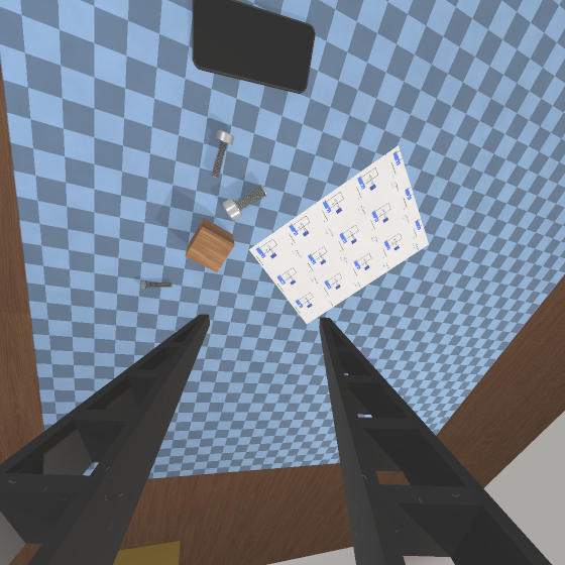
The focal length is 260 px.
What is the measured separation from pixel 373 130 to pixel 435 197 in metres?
0.18

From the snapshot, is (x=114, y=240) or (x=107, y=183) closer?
(x=107, y=183)

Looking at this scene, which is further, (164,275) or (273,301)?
(273,301)

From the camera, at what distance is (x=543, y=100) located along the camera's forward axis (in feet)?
1.46

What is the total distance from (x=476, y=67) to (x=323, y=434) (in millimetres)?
869

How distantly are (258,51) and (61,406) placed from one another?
68.8 centimetres

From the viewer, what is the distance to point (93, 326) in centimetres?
44.9

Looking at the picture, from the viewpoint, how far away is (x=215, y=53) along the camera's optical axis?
31.5 cm

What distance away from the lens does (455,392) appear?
0.82 m

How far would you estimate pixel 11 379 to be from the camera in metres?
1.37

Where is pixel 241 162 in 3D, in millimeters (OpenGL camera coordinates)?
(-60, 175, -384)

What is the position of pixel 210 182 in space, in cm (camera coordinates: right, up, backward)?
(-10.7, 14.8, -38.6)

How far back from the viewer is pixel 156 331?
1.580ft

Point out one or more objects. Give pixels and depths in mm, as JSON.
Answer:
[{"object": "phone", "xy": [251, 44], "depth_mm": 319}, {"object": "block", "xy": [210, 245], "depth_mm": 378}, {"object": "bolt", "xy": [237, 207], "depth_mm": 387}]

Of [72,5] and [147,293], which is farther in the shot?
[147,293]

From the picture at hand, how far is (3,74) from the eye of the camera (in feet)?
0.95

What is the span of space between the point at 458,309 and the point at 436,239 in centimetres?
22.5

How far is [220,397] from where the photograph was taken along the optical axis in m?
0.60
